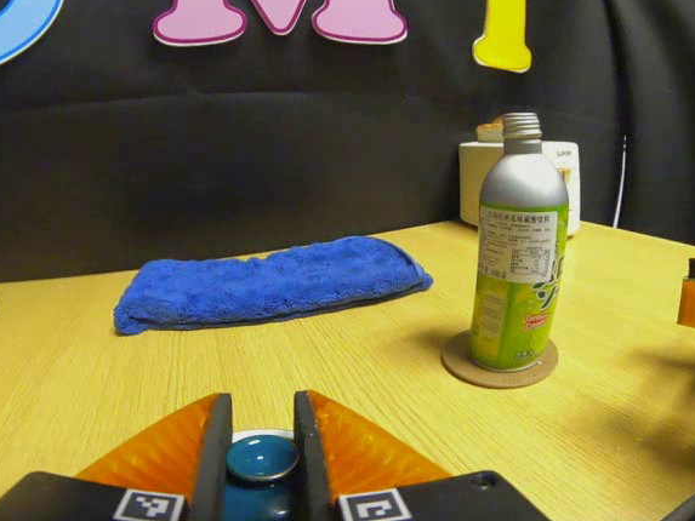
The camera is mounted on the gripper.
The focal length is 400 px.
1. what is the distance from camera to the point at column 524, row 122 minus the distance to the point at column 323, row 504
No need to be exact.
about 14 centimetres
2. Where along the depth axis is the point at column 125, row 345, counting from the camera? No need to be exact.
about 33 centimetres
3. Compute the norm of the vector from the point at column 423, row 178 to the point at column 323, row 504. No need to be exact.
about 63 centimetres
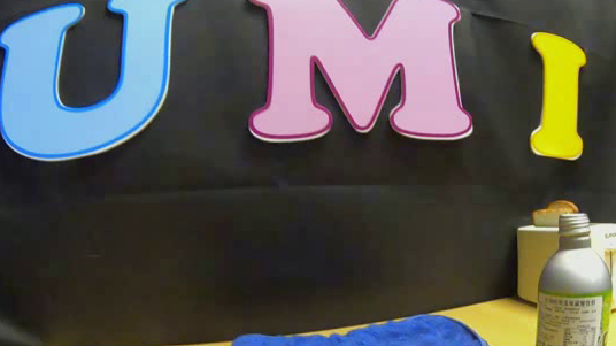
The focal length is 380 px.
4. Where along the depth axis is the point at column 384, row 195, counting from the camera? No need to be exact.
about 57 centimetres
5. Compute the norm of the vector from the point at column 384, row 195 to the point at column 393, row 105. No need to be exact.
about 16 centimetres
